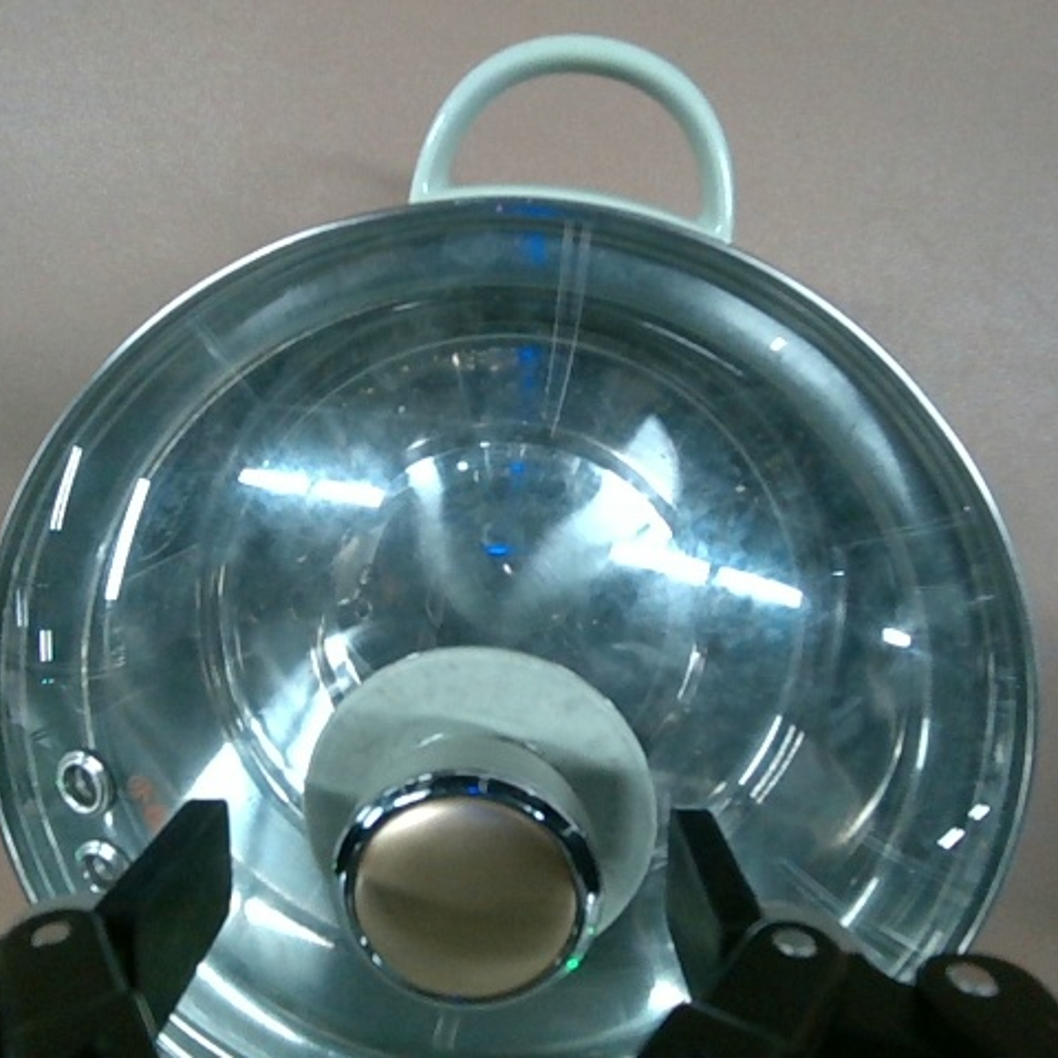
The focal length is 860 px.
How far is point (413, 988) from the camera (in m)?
0.143
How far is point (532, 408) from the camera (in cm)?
19.5
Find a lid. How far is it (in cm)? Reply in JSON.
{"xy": [552, 430], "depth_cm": 19.6}
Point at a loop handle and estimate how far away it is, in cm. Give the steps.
Location: (600, 56)
Opposite edges: (438, 110), (727, 147)
Size in the image = sqrt((727 - 438)^2 + (147 - 110)^2) = 291 px
Real size ≈ 6.3 cm
Distance = focal length * real size / size in the image = 860 * 6.3 / 291 = 18.6 cm
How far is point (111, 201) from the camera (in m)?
0.304
